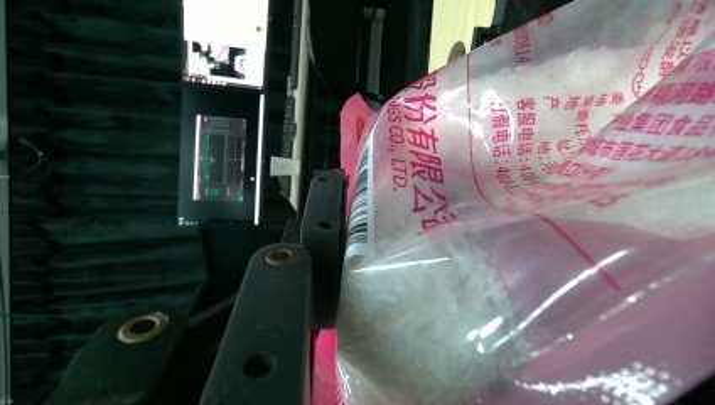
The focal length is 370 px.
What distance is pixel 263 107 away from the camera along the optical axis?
5.674 feet

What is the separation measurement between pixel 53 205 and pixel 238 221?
977 mm

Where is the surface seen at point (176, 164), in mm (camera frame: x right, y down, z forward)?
(-959, -203, 1929)

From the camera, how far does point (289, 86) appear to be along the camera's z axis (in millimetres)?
1650

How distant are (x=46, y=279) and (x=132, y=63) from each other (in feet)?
3.887

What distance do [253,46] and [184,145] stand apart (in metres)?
0.554

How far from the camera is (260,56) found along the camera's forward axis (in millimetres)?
1691

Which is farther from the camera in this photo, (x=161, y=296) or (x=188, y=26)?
(x=161, y=296)

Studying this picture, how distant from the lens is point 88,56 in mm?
1782

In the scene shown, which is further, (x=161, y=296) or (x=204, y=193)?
(x=161, y=296)

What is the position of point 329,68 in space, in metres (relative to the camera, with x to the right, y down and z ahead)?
(-0.087, -0.417, 1.132)

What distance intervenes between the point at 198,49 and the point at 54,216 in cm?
113.4

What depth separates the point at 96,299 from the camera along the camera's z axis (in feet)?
6.304

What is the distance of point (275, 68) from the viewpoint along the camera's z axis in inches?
70.73

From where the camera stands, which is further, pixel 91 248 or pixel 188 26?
pixel 91 248

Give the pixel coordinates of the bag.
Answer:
(523,211)

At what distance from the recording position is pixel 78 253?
1880 mm

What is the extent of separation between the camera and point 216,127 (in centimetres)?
167.2
